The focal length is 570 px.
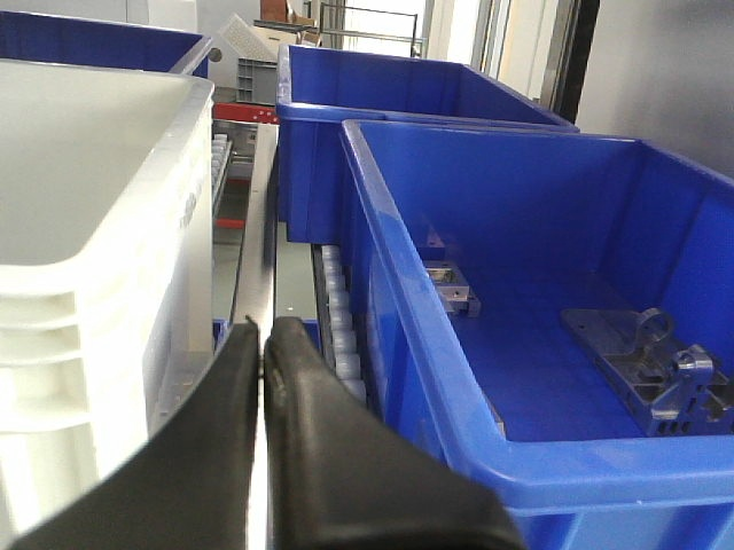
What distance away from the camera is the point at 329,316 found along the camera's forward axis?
58.0cm

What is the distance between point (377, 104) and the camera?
1027mm

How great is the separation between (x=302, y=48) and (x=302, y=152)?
411 mm

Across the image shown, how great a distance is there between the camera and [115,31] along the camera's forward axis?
907 mm

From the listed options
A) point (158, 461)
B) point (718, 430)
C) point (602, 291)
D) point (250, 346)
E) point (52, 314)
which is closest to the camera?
point (158, 461)

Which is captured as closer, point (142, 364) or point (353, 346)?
point (142, 364)

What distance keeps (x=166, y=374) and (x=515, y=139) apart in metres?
0.443

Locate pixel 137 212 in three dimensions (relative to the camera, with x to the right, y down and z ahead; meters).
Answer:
(-0.084, -0.016, 0.208)

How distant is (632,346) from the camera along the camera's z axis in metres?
0.535

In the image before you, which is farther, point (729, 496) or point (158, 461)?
point (729, 496)

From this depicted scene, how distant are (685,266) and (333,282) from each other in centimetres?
35.5

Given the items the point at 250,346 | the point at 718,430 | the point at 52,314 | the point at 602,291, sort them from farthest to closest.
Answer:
the point at 602,291 > the point at 718,430 > the point at 52,314 > the point at 250,346

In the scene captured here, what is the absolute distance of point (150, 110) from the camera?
40.1cm

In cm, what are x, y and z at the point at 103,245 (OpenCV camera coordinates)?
(-8.4, -0.3, 18.4)

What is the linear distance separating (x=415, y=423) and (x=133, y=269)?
15.4 centimetres

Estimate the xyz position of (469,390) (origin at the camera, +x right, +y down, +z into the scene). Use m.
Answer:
(0.041, 0.054, 0.227)

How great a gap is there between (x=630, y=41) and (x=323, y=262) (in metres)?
0.591

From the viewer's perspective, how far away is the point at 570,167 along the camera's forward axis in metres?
0.638

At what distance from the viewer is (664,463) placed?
206 millimetres

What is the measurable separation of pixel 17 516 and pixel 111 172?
268 mm

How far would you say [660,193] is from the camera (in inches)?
23.56

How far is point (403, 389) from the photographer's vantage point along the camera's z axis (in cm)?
32.2

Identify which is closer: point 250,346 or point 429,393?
point 250,346
